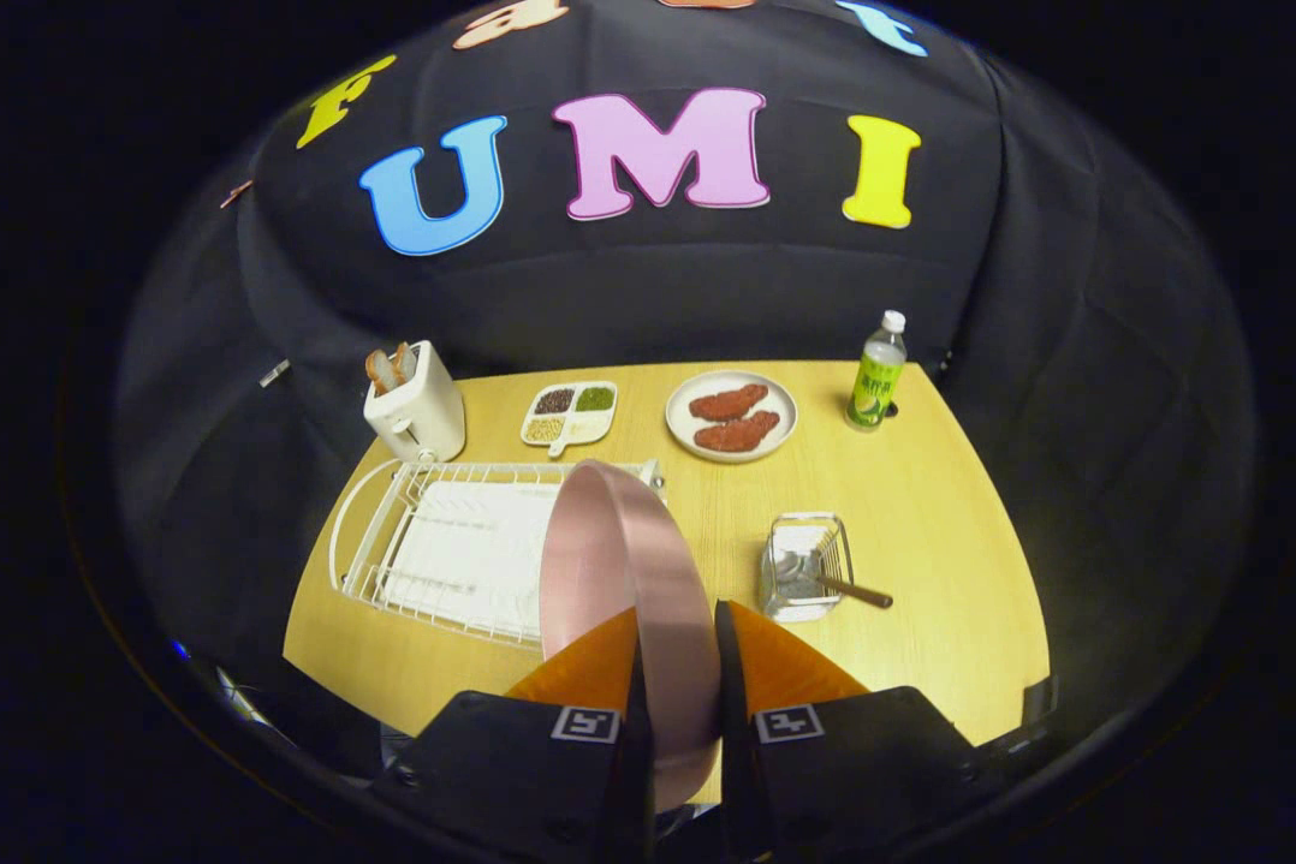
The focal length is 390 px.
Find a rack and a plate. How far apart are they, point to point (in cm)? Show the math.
Rack: pixel (444, 568), depth ~ 43.3 cm
Plate: pixel (721, 380), depth ~ 67.9 cm
Gap in the image plane ~ 50.4 cm
Depth gap = 67.9 - 43.3 = 24.6 cm
Distance = sqrt(gap in the image plane**2 + depth gap**2) = sqrt(50.4**2 + 24.6**2) = 56.1 cm
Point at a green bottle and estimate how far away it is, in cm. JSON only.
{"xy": [881, 364], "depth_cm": 49.4}
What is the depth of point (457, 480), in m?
0.548
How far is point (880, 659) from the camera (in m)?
0.333
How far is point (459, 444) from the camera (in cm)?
60.0
